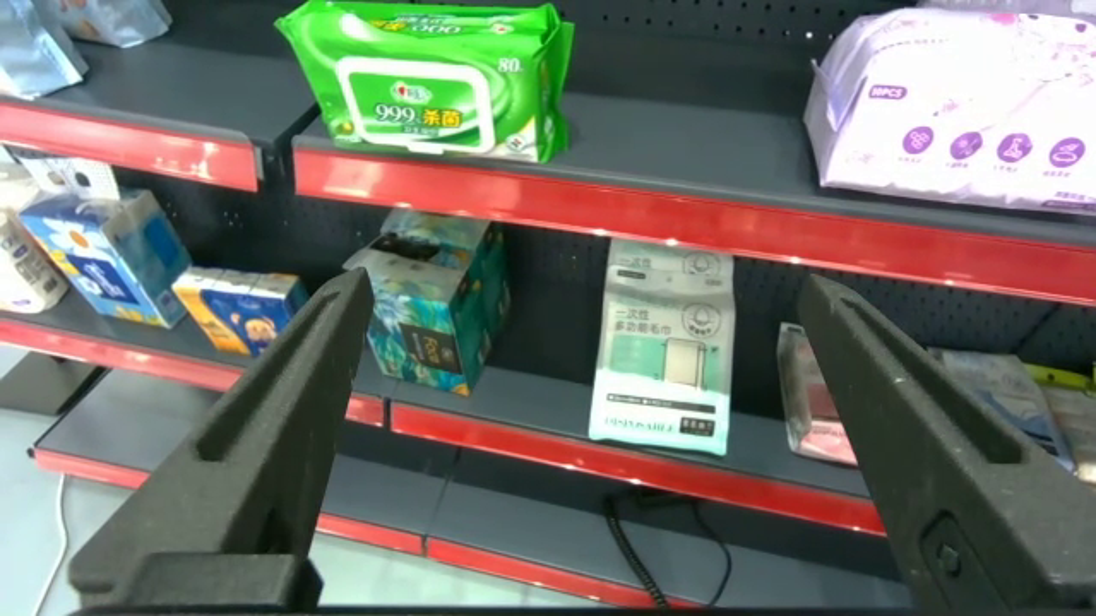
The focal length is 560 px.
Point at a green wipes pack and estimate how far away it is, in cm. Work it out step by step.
Position in the image: (428, 77)
Edges: (305, 77), (562, 84)
Apparent size = √((562 - 305)² + (84 - 77)²) = 257 px
Physical size ≈ 19.0 cm
Depth = focal length · physical size / apparent size = 560 · 19.0 / 257 = 41.4 cm
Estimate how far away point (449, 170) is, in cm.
45.0
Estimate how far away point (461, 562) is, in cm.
96.9
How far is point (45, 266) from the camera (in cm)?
80.0
